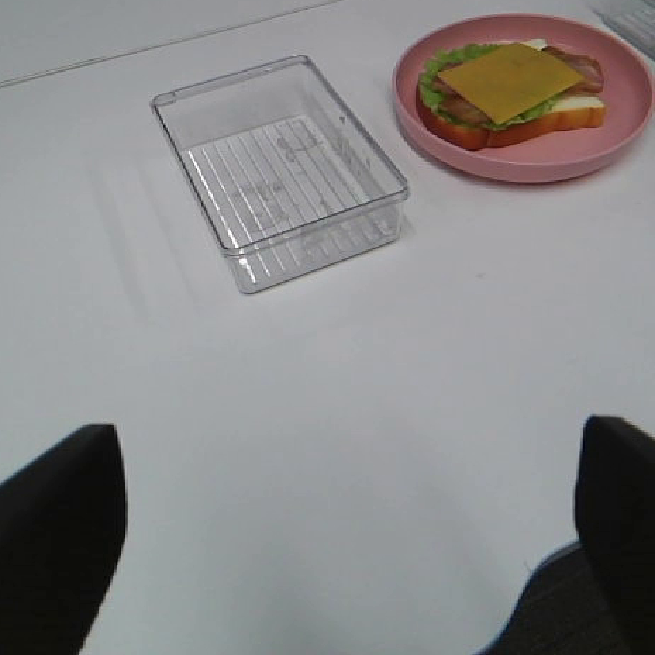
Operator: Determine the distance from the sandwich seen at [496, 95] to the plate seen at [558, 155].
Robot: roughly 6.9 centimetres
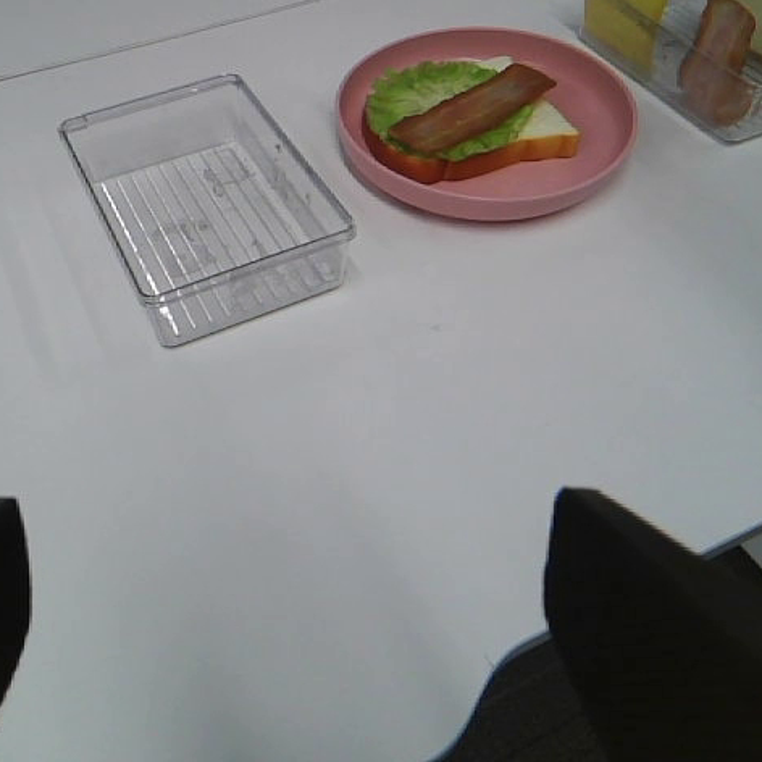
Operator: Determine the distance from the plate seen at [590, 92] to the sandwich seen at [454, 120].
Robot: roughly 11.8 centimetres
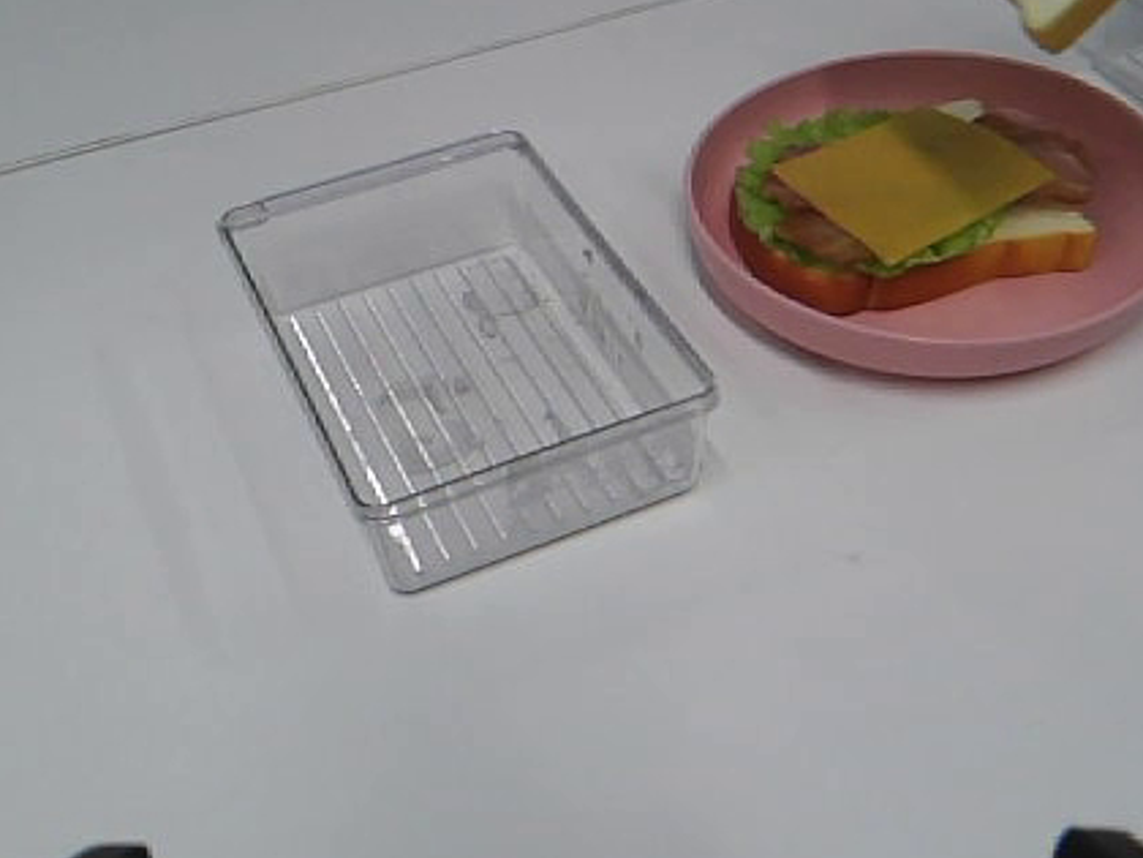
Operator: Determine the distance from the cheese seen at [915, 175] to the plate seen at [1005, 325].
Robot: roughly 7.7 centimetres
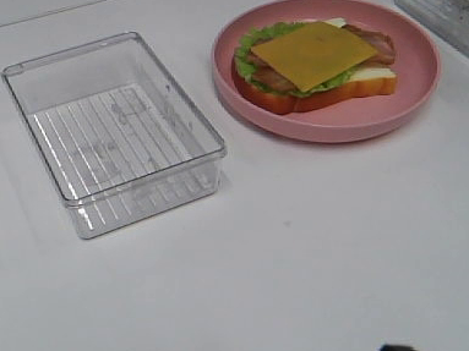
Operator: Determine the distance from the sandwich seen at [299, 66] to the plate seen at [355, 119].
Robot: roughly 7.0 centimetres
